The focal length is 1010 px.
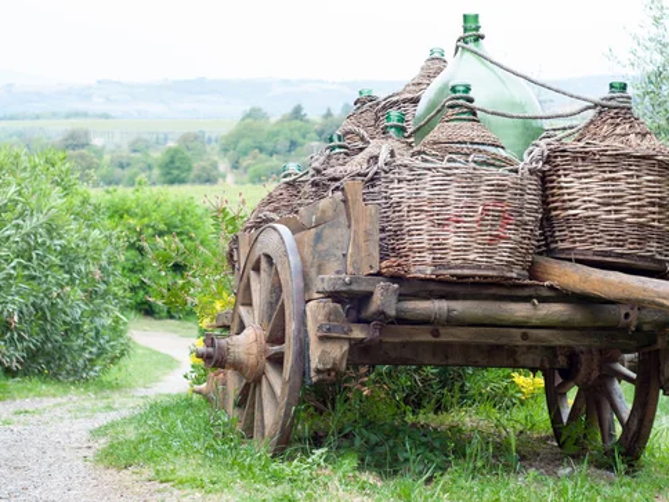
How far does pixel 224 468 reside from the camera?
4568 mm

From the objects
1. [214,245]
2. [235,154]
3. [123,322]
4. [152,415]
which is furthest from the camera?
[235,154]

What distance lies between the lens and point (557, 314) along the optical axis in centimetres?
414

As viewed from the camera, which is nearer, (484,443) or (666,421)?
(484,443)

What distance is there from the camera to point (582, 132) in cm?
431

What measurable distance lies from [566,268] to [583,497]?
93 centimetres

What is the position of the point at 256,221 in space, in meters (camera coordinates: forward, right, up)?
(5.83, -0.45, 0.17)

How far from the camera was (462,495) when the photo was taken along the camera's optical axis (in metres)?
4.05

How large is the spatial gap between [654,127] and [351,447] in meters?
5.97

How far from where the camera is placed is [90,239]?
1258 cm

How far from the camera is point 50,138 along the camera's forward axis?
78.2 meters

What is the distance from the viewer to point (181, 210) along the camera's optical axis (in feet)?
81.7

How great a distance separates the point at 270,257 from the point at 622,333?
1.73 meters

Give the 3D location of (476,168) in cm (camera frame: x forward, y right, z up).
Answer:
(386, 54, 32)

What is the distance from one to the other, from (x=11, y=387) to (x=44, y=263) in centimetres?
161

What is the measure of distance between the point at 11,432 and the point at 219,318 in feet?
6.30

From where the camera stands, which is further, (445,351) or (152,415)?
(152,415)

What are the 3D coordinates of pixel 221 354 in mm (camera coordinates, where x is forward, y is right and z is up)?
(4853, -544, -501)

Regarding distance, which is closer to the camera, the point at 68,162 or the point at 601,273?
the point at 601,273

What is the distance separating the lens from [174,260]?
344 inches

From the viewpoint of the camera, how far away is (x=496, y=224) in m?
3.83

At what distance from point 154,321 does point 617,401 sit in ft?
66.9

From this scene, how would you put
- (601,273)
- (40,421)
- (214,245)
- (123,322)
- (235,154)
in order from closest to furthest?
(601,273) < (40,421) < (214,245) < (123,322) < (235,154)
